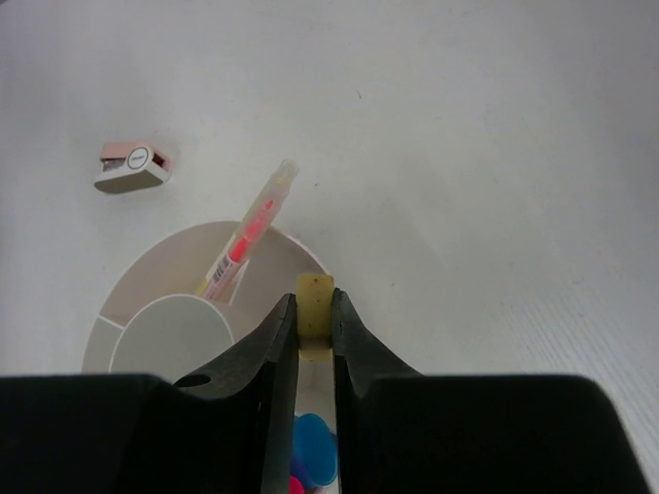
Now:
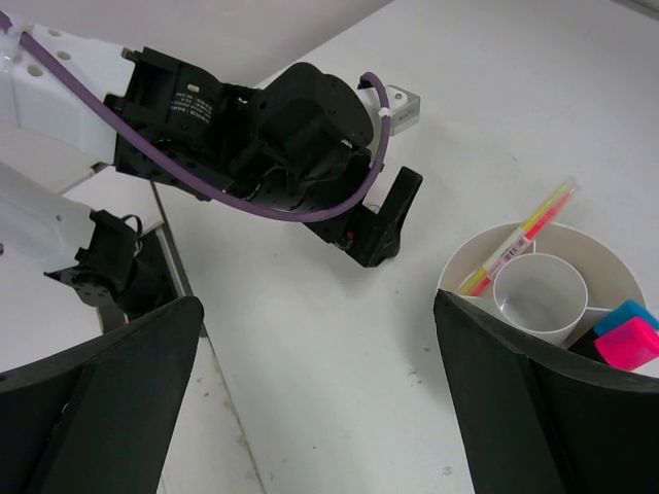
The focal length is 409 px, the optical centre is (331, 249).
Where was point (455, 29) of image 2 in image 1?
out of view
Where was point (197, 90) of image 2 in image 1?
moved
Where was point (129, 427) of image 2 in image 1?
on the gripper
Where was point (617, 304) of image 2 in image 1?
hidden
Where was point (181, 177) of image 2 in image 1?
moved
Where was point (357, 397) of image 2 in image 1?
hidden
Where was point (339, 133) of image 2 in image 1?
moved
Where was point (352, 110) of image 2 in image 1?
moved
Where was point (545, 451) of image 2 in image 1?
on the gripper
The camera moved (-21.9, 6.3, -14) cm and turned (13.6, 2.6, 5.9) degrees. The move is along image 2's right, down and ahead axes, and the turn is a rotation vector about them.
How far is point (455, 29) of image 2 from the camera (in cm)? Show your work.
Match in image 1: out of view, so can't triangulate
Depth ≈ 61.1 cm
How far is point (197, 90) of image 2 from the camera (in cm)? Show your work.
Match in image 1: it moved, so can't triangulate
Depth ≈ 26.9 cm
